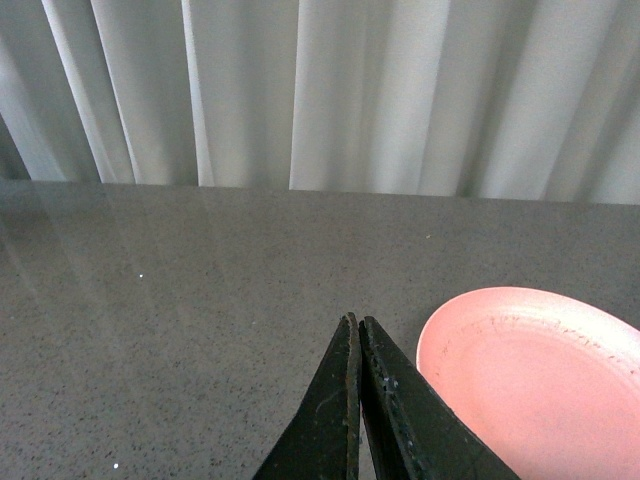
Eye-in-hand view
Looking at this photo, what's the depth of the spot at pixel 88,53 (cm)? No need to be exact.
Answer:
around 54 centimetres
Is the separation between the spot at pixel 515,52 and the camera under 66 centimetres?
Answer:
yes
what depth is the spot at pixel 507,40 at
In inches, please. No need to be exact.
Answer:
around 20 inches
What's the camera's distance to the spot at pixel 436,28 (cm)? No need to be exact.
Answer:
around 49 centimetres
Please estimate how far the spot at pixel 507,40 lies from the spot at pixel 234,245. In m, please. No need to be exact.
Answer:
around 0.44 metres
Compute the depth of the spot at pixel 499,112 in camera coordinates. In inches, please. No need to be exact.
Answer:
around 22 inches
